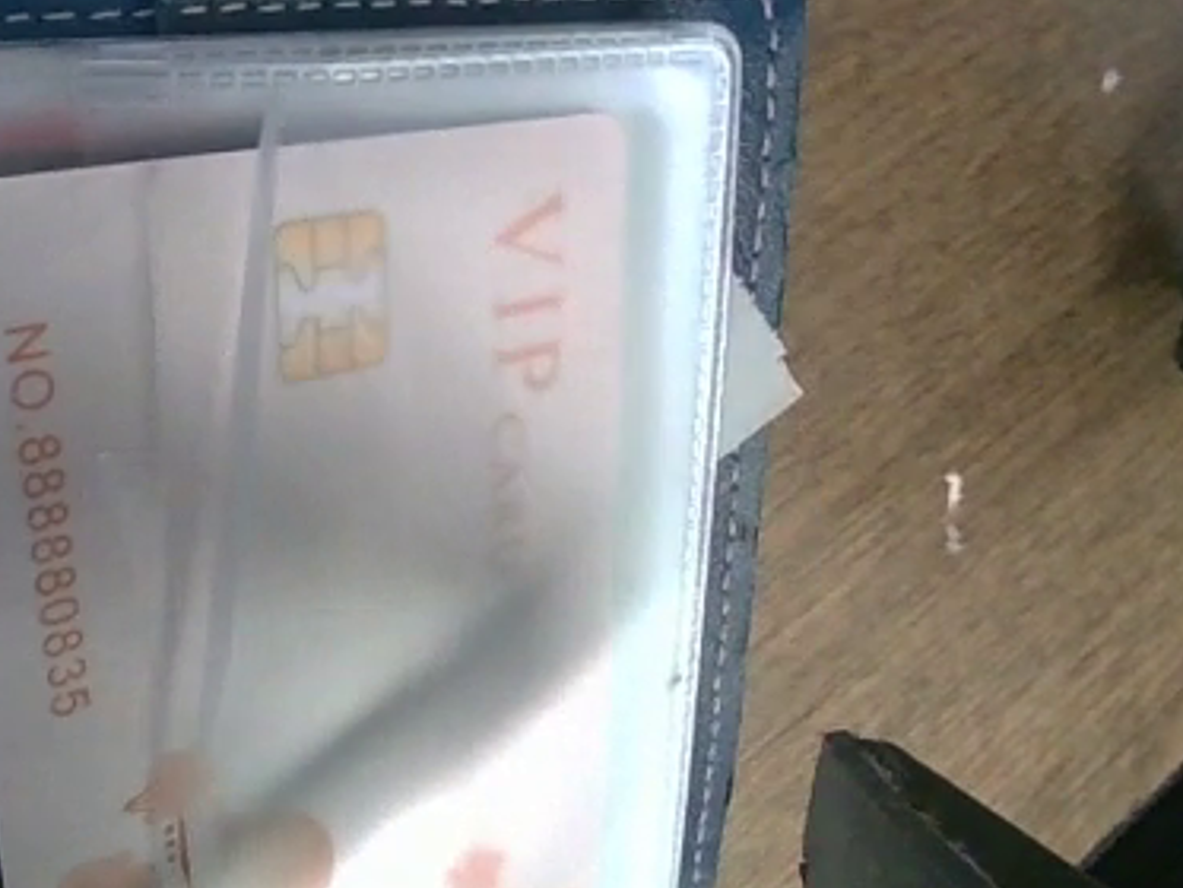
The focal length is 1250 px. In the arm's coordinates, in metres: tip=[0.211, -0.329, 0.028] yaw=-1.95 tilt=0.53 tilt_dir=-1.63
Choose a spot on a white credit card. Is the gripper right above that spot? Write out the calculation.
White credit card: at (293, 616)
Going straight down, the gripper lands at: (402, 788)
Offset right in the picture ~ -0.008 m
Offset up in the picture ~ 0.017 m
Picture right, in the arm's axes = (cos(yaw), sin(yaw)) = (cos(-1.95), sin(-1.95)) = (-0.370, -0.929)
Picture up, in the arm's axes = (-sin(yaw), cos(yaw)) = (0.929, -0.370)
Move = offset right * picture right + offset up * picture up = -0.008 * (-0.370, -0.929) + 0.017 * (0.929, -0.370) = (0.019, 0.001) m
Target = tip + move = (0.211, -0.329) + (0.019, 0.001) = (0.230, -0.328) m
Length of the move = sqrt(0.019**2 + 0.001**2) = 0.019 m
Lined up (within 0.02 m)? 0.019 < 0.02, so yes
